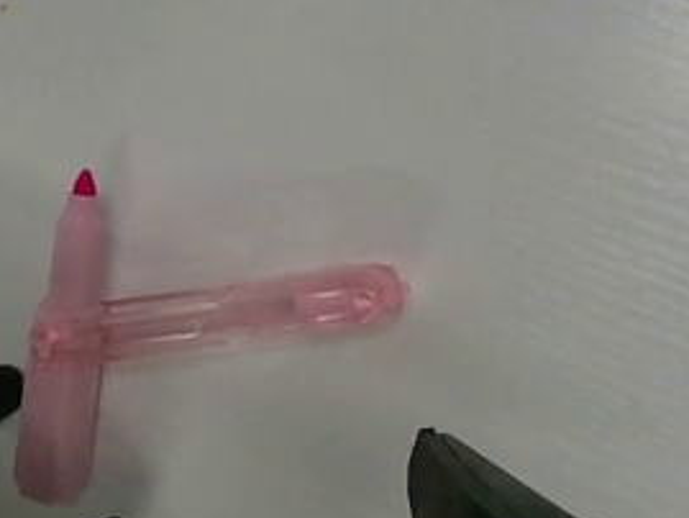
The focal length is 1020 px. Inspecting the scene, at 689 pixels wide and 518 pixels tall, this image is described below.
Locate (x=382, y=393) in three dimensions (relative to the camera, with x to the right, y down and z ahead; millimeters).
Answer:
(8, 30, 225)

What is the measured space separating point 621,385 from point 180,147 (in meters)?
0.109

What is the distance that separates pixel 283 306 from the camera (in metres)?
0.229

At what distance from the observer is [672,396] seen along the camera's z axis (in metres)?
0.211

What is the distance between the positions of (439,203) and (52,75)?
9.8cm

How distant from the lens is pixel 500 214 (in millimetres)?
218

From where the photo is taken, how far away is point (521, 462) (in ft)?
0.716

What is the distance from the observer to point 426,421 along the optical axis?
0.731 ft

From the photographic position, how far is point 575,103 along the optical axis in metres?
0.213

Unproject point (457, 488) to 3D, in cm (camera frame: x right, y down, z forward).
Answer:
(1.4, 2.8, 12.6)

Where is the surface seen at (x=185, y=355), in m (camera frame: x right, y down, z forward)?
(-0.038, 0.023, 0.236)

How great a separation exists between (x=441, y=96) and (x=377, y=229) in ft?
0.101

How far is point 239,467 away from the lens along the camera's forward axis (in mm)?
234

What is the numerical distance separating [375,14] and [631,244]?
7.1 centimetres

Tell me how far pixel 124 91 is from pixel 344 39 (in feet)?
0.176

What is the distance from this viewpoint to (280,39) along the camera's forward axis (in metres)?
0.228

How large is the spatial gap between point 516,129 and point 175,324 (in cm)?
8.7

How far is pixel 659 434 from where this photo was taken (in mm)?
212

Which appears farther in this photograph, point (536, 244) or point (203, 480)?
point (203, 480)

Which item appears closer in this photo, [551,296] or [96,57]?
[551,296]
